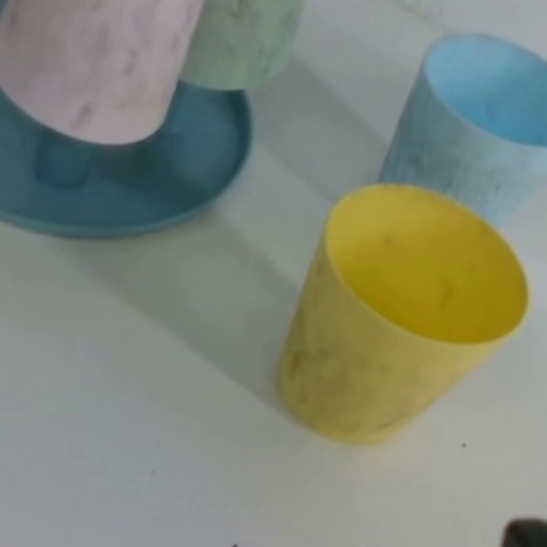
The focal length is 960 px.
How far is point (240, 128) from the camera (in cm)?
49.2
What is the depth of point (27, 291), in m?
0.399
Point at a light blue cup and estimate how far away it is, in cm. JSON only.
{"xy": [477, 149], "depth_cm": 40.5}
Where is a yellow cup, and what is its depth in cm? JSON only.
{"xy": [416, 290], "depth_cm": 39.0}
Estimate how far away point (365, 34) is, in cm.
58.8
